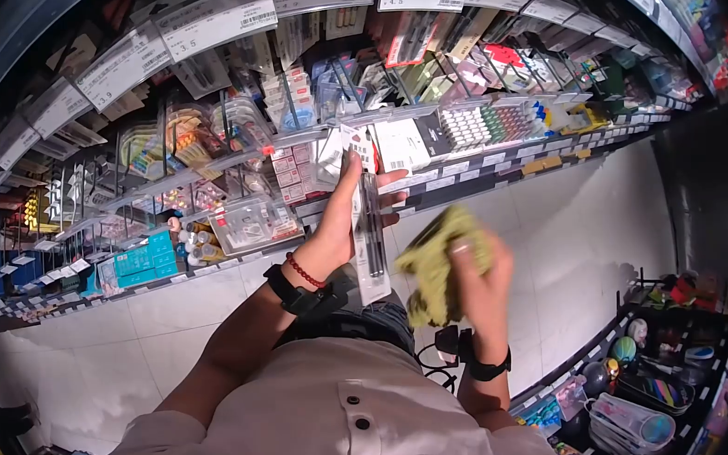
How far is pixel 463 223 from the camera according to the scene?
218mm

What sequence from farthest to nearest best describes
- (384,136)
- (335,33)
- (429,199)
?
1. (429,199)
2. (384,136)
3. (335,33)

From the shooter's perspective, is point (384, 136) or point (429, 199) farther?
point (429, 199)

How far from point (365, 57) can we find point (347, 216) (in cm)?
35.8

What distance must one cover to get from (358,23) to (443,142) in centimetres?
41.2

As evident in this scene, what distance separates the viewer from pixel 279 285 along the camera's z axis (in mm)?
307

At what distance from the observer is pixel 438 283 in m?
0.270

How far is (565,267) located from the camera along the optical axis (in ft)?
4.755

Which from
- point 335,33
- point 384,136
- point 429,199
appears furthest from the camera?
point 429,199

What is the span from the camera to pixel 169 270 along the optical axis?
38.17 inches

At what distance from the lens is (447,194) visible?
49.65 inches

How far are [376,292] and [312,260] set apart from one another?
0.280 feet

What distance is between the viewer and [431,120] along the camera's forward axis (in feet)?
2.320

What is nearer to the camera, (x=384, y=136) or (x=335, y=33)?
(x=335, y=33)

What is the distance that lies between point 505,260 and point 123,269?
139.0 centimetres

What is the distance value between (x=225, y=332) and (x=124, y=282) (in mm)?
1096

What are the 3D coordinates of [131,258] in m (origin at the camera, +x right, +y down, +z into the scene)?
(-1.024, 0.140, 0.945)

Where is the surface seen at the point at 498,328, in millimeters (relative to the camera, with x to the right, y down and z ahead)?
(141, 103, 259)

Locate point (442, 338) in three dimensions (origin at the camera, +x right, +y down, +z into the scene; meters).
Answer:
(0.097, 0.134, 0.321)

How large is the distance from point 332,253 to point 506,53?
59.0cm

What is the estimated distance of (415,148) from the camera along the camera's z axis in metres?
0.686

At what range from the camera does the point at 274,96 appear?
1.416ft
